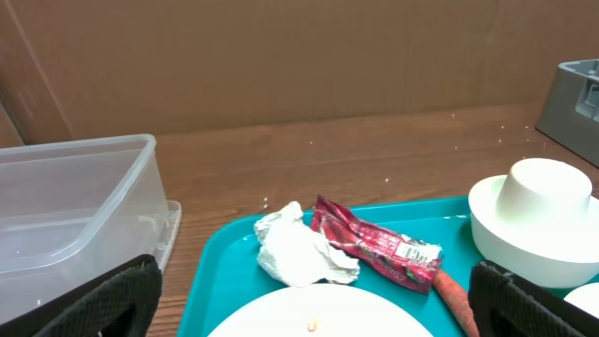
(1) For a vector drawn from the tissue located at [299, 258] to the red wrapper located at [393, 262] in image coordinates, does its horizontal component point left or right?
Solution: right
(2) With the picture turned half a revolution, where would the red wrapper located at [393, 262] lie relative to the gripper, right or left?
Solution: left
